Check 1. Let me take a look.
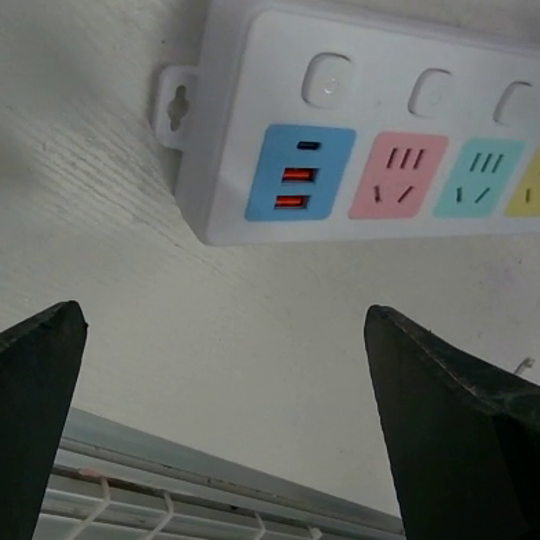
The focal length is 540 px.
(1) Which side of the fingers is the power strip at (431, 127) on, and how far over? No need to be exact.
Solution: 7 cm right
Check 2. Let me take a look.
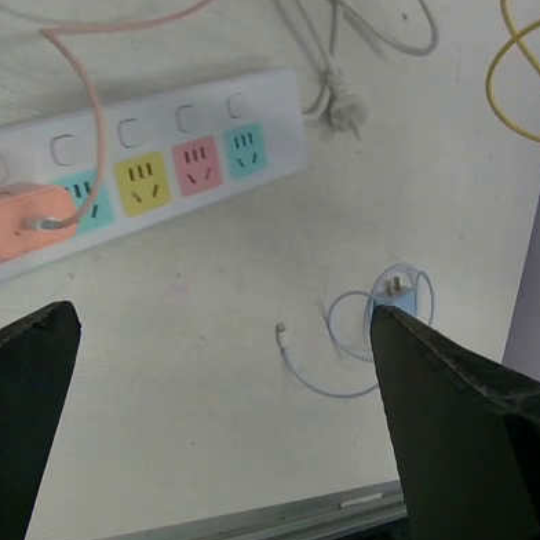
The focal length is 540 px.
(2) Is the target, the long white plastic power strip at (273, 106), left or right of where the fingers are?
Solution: right
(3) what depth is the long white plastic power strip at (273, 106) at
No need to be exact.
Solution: around 39 cm
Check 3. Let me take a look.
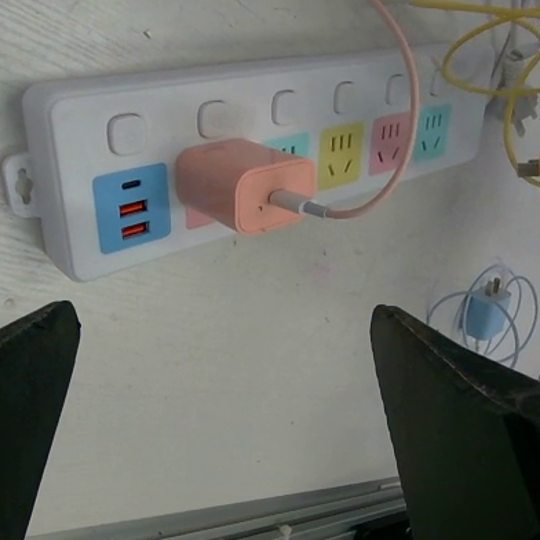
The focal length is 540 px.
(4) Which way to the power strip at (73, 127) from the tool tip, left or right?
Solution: left
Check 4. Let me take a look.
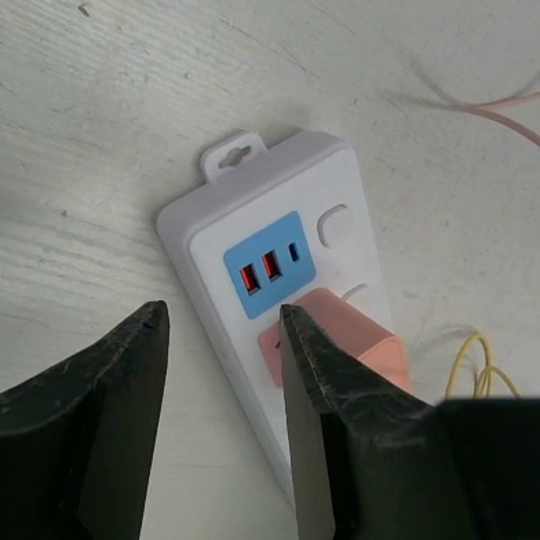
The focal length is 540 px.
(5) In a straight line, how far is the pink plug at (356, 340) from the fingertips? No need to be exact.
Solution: around 6 cm
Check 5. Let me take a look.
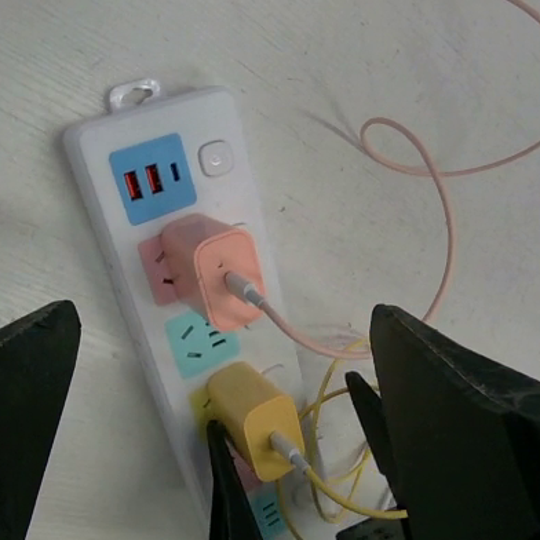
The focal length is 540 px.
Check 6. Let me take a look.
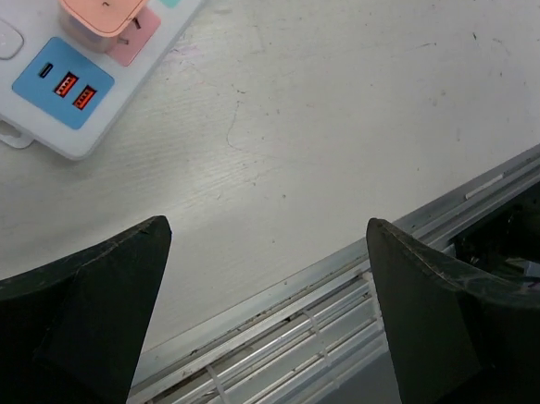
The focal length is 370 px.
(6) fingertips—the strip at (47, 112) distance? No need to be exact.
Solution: around 13 cm
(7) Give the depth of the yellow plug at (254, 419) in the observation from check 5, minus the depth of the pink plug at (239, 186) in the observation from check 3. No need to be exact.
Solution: 4 cm
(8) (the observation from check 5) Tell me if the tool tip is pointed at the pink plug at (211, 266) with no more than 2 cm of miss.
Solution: no
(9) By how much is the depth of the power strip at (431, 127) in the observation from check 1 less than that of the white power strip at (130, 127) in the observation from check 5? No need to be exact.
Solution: 5 cm
